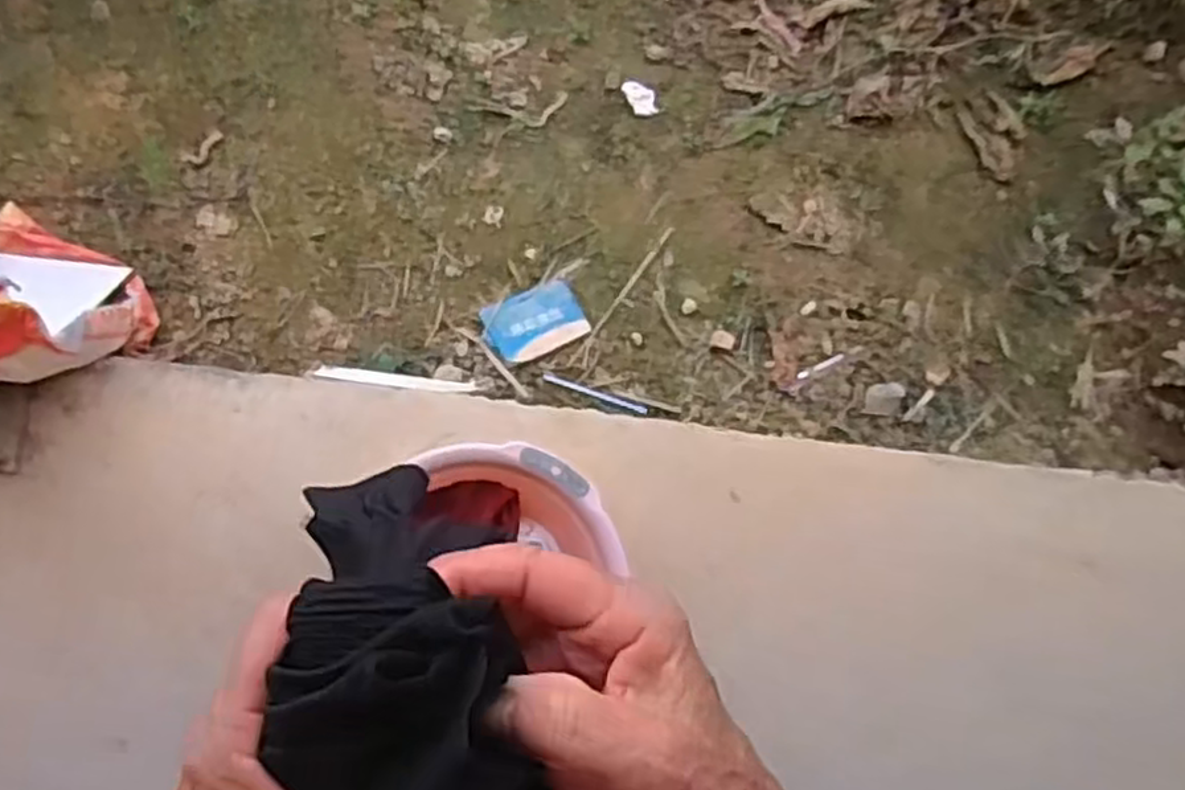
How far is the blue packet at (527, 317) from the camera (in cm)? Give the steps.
Edges: (487, 345), (580, 303)
Physical size ≈ 13.6 cm
Size in pixels = √((580 - 487)² + (345 - 303)²) = 102 px
Focal length ≈ 950 px
Distance = focal length × physical size / size in pixels = 950 × 13.6 / 102 = 126.7 cm
